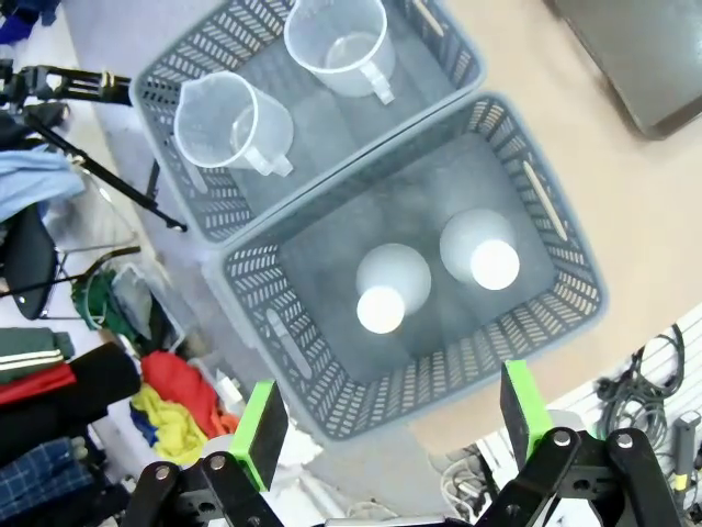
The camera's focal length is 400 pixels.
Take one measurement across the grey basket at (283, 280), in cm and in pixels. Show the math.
True size: about 22.1 cm
Edges: (346, 169), (475, 388)
Size in pixels = sqrt((475 - 346)^2 + (388 - 169)^2) = 254 px
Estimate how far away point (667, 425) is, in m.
0.539
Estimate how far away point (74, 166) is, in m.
1.465
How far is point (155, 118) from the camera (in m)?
0.374
